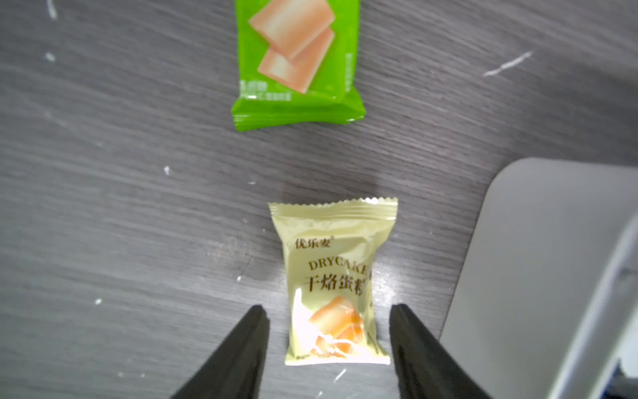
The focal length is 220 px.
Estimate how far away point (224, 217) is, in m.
0.104
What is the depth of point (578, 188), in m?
0.077
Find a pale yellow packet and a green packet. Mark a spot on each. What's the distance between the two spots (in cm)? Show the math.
Pale yellow packet: pixel (331, 276), depth ≈ 9.9 cm
Green packet: pixel (296, 62), depth ≈ 8.2 cm
Offset across the image ≈ 8.1 cm
Depth offset = 9.9 - 8.2 = 1.7 cm
Straight-line distance = √(offset across the image² + depth offset²) = √(8.1² + 1.7²) = 8.3 cm
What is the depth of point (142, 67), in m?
0.089
